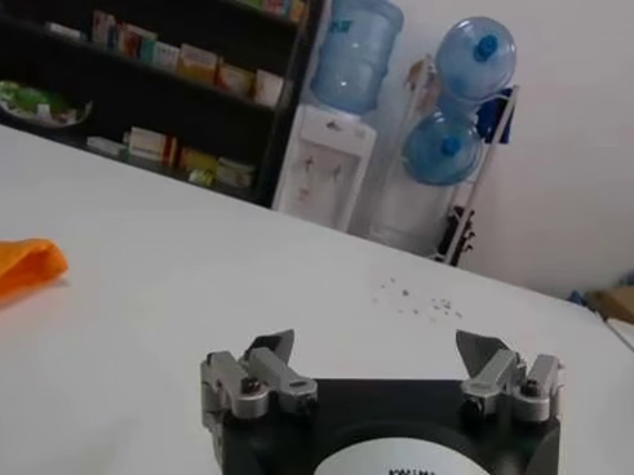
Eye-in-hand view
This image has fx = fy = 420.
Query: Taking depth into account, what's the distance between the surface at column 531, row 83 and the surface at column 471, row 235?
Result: It's about 70.4 centimetres.
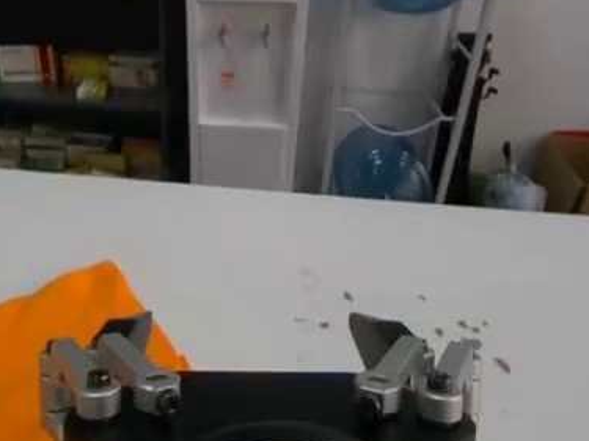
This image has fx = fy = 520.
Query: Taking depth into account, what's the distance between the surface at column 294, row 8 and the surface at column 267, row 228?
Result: It's about 100.3 centimetres.
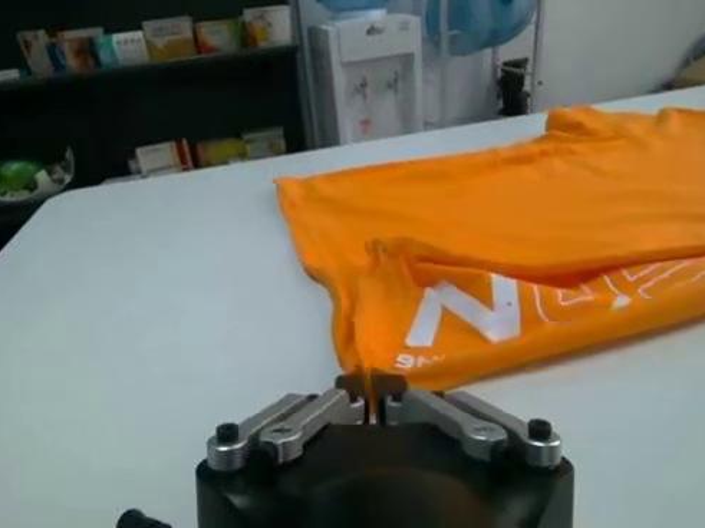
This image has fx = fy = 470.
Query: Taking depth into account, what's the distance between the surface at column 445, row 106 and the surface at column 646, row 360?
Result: It's about 187.9 centimetres.
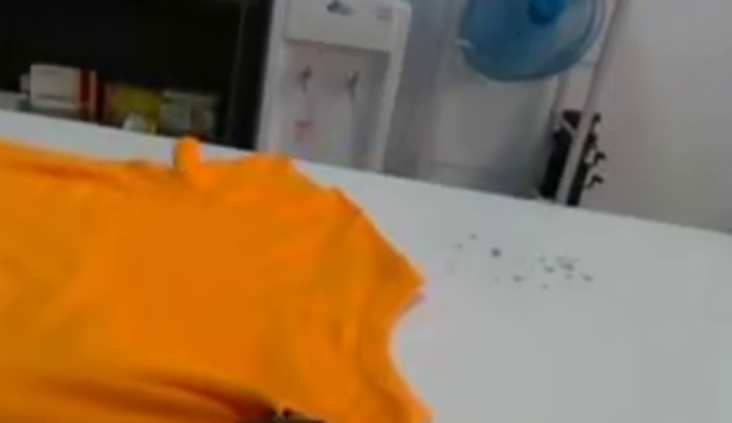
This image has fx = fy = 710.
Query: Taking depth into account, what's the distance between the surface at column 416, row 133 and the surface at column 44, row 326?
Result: It's about 170.8 centimetres.
